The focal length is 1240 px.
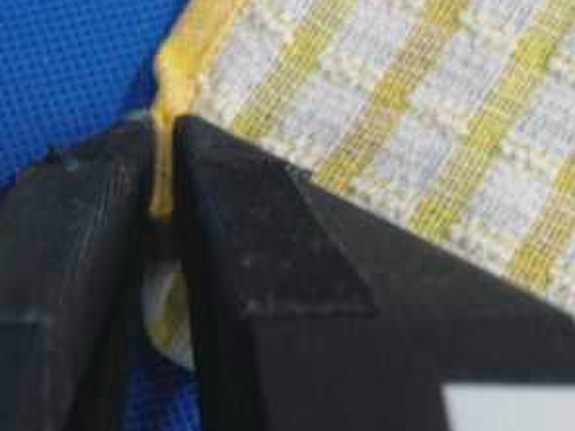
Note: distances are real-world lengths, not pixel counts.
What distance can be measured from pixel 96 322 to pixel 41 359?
3.1 cm

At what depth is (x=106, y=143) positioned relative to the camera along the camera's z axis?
0.472 feet

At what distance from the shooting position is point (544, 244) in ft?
0.533

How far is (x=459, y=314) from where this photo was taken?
88 millimetres

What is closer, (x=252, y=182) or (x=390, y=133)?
(x=252, y=182)

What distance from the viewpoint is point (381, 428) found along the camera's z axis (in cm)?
7.7

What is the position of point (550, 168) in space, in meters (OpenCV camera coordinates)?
(0.034, -0.006, 0.165)

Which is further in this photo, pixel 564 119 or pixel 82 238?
pixel 564 119

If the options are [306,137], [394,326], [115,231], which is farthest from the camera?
[306,137]

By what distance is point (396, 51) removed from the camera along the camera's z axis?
0.544ft

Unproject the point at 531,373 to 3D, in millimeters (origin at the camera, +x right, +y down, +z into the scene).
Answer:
(15, 10, 81)

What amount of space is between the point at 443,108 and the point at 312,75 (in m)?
0.018

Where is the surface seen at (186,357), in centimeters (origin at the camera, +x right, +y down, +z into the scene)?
(-1.2, 1.7, 15.2)

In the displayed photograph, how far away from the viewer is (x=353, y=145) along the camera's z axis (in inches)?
6.38

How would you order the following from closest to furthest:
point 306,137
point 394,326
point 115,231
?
point 394,326 < point 115,231 < point 306,137

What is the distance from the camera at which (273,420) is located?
7.8cm

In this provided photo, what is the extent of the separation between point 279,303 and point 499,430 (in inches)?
0.80

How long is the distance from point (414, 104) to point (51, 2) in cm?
5.0

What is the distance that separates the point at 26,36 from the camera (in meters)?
0.159

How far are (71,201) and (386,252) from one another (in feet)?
0.106

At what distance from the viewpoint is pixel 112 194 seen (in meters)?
0.122

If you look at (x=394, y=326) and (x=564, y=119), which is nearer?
(x=394, y=326)
